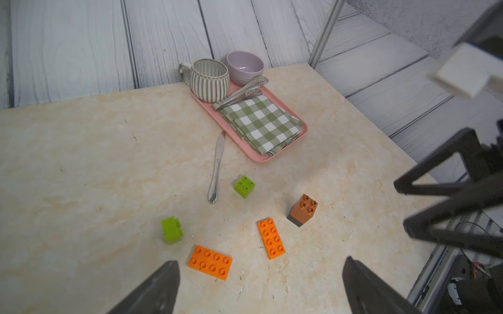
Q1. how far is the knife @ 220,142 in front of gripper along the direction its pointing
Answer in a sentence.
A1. The knife @ 220,142 lies ahead of the gripper tips, along the gripper axis, by 33.6 cm.

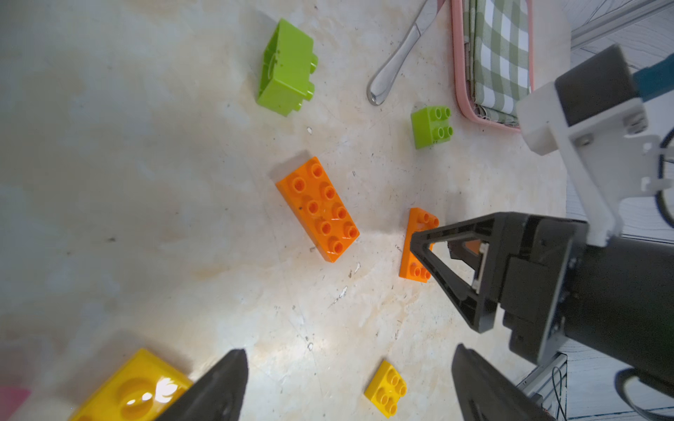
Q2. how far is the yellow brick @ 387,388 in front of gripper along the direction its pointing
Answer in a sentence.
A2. The yellow brick @ 387,388 lies ahead of the gripper tips, along the gripper axis, by 5.8 cm.

